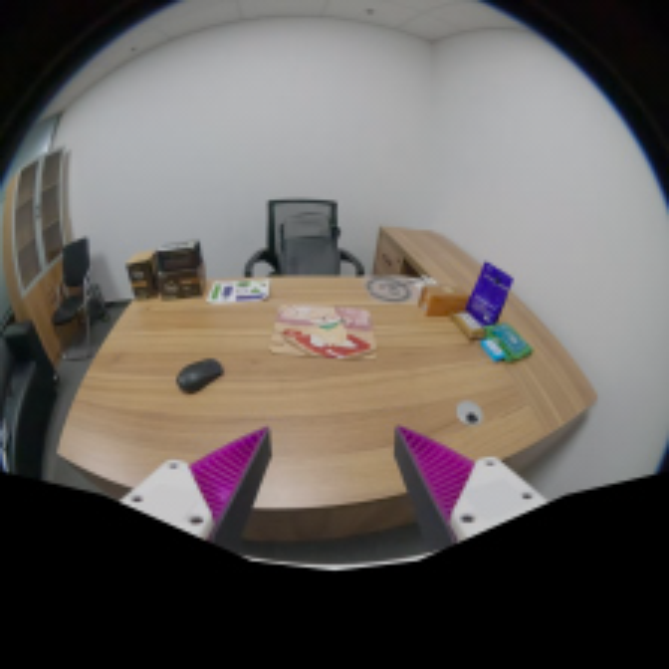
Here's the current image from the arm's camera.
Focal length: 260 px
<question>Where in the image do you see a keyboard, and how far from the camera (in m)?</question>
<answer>can't see any keyboard</answer>
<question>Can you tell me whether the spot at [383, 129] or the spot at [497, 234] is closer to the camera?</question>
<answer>spot at [497, 234]</answer>
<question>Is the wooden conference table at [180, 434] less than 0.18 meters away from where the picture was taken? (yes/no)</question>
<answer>no</answer>
